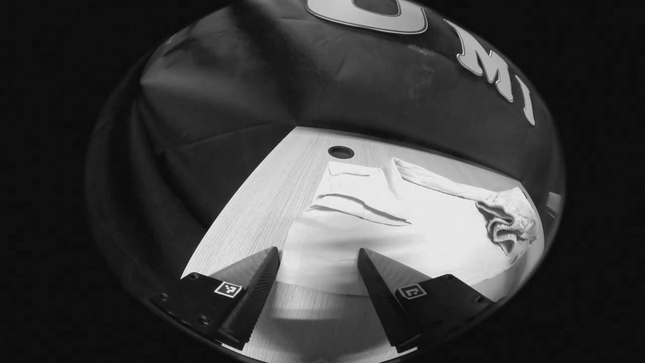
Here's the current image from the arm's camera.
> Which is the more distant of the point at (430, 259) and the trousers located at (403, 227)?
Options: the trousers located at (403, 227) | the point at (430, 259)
the trousers located at (403, 227)
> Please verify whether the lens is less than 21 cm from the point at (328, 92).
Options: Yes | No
No
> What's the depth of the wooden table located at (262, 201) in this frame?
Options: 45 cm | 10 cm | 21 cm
21 cm
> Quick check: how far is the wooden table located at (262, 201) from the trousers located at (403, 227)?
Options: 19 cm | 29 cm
19 cm
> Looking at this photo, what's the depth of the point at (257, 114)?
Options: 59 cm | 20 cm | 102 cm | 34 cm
34 cm
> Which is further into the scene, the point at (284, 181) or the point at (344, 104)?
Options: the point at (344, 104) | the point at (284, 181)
the point at (344, 104)
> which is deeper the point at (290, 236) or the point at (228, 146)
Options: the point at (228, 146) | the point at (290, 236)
the point at (228, 146)
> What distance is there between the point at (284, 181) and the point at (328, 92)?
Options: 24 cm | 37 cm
24 cm
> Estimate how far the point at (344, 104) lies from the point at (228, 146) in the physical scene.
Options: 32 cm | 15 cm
32 cm
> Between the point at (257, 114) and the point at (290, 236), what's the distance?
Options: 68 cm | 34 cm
34 cm
